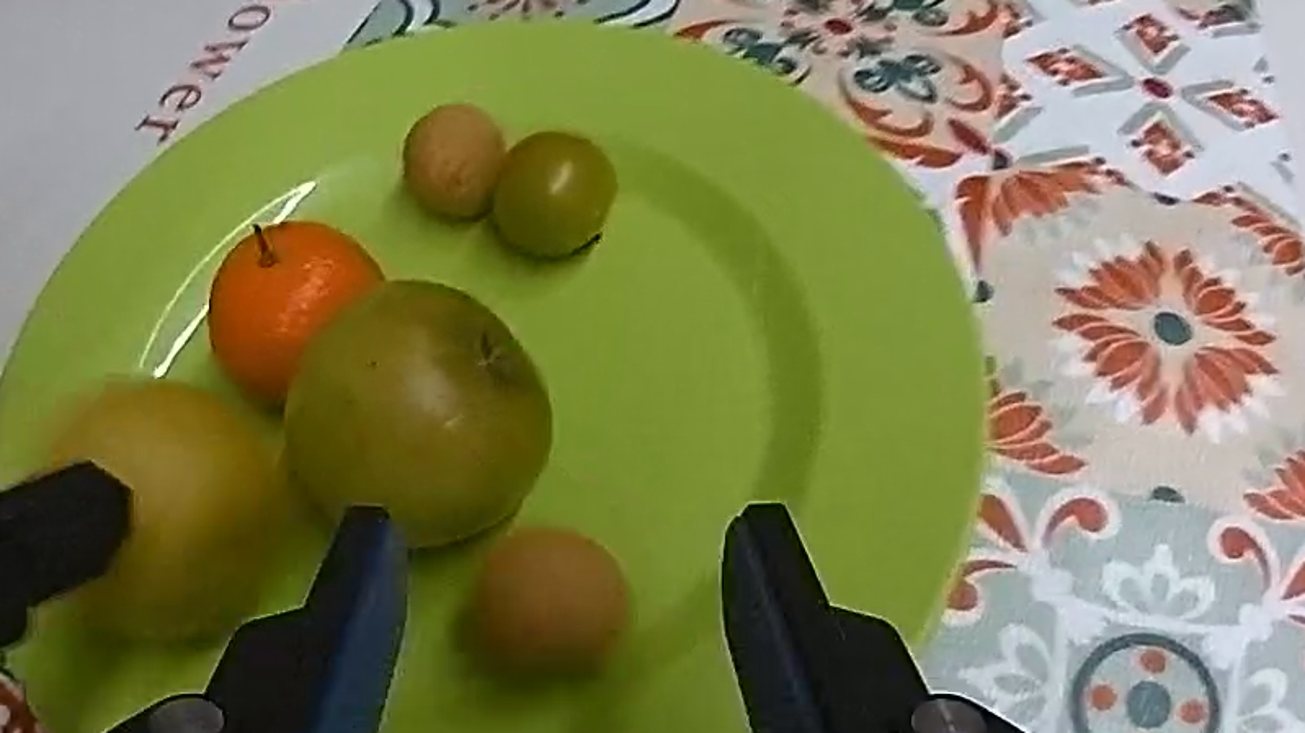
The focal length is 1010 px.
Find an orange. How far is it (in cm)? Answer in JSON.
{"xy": [289, 276], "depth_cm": 20.2}
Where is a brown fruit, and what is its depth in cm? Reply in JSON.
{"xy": [453, 151], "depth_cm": 23.8}
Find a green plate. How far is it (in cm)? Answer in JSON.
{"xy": [761, 327], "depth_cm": 21.7}
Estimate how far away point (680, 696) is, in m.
0.16
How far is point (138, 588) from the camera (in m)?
0.16
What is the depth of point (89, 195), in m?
0.29
